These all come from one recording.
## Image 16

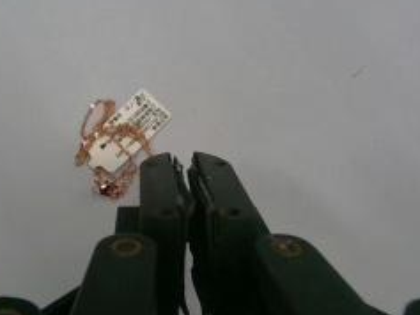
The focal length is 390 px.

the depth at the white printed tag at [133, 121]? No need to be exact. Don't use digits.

thirteen centimetres

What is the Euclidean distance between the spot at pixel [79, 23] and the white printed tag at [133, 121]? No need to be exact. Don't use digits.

four centimetres

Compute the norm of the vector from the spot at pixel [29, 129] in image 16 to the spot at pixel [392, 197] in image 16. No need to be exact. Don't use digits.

thirteen centimetres

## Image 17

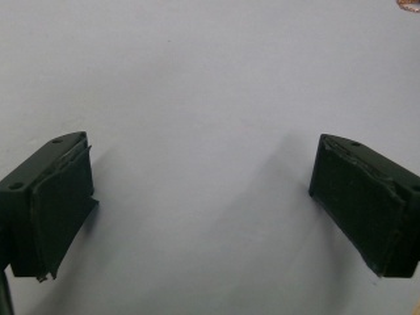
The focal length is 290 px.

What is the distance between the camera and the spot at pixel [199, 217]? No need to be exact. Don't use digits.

ten centimetres

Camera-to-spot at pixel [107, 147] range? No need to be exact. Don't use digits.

ten centimetres

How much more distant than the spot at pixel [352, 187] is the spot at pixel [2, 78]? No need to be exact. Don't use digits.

four centimetres

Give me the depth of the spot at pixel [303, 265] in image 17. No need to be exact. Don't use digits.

nine centimetres

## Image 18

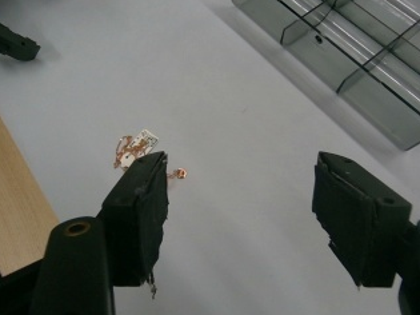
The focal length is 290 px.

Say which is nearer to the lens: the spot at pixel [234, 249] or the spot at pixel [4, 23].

the spot at pixel [234, 249]

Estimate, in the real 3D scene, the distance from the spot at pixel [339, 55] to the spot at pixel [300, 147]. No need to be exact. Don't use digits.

seven centimetres

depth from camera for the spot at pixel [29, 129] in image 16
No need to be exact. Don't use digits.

thirteen centimetres

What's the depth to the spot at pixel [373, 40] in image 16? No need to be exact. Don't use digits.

fifteen centimetres

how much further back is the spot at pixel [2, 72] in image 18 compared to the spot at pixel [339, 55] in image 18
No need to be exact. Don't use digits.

five centimetres

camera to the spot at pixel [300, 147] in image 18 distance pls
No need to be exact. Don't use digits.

twenty-one centimetres

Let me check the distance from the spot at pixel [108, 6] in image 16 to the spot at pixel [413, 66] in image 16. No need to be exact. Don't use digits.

eleven centimetres

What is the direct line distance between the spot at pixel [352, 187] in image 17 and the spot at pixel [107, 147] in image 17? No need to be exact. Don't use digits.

eight centimetres

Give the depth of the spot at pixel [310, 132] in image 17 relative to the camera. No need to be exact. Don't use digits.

eleven centimetres

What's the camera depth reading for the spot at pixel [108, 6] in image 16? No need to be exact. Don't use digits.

fourteen centimetres

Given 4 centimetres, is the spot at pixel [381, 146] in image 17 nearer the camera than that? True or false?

false

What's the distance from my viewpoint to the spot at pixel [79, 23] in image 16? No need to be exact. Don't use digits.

fourteen centimetres

